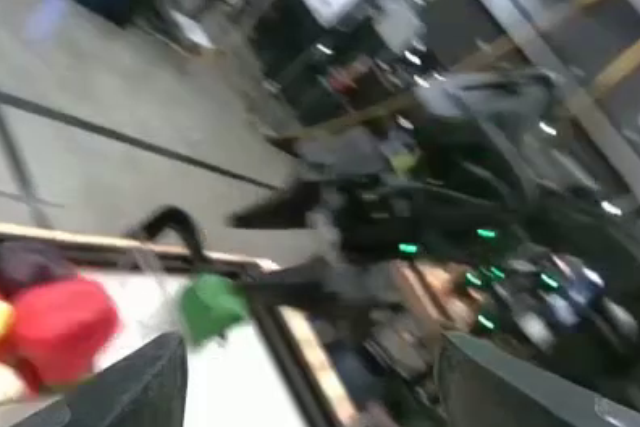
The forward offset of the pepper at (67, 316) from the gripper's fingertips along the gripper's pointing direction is 25 centimeters.
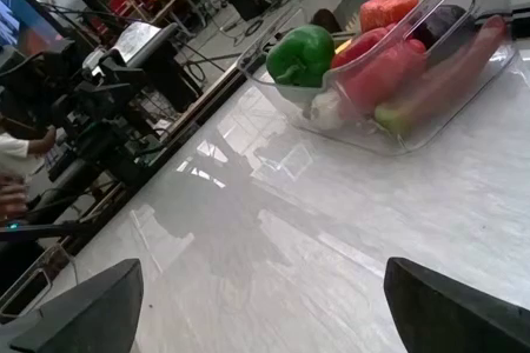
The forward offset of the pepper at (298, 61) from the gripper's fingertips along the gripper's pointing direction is 35 centimeters.
